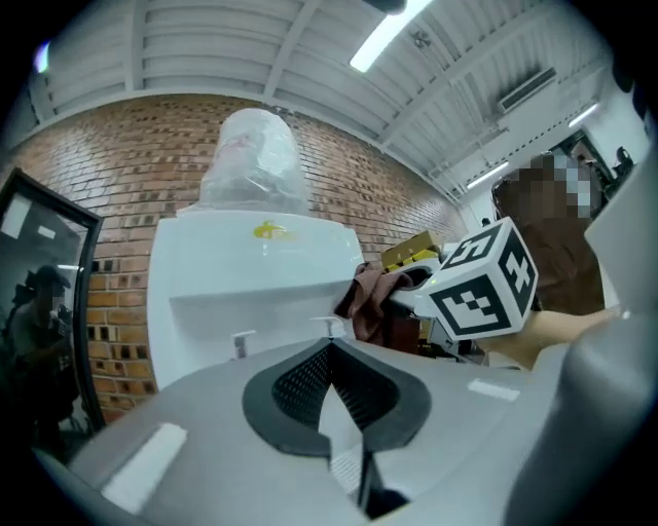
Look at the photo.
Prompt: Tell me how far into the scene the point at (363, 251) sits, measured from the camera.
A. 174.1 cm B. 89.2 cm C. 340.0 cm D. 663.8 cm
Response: B

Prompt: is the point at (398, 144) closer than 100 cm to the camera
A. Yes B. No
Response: B

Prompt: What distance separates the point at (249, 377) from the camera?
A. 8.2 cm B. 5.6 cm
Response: B

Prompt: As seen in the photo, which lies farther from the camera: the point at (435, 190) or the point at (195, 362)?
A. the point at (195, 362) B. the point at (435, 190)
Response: B

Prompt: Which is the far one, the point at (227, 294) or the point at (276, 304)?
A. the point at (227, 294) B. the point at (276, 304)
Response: B

